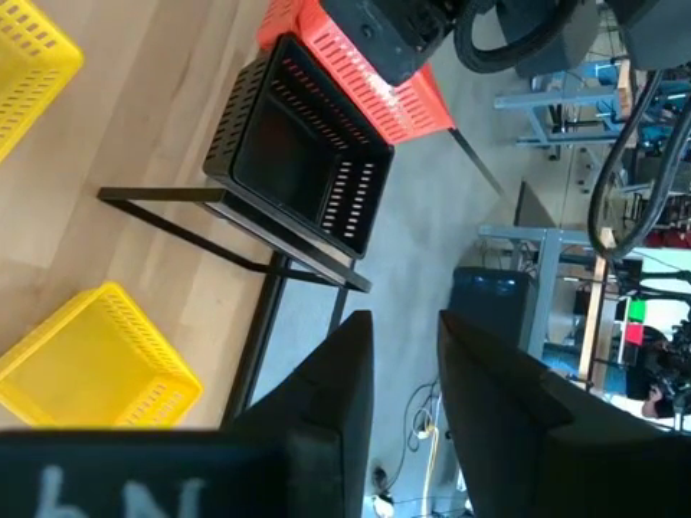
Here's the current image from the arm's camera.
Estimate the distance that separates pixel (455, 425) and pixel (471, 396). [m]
0.011 m
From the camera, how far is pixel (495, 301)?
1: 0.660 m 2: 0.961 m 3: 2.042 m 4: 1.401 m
3
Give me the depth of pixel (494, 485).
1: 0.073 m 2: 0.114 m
1
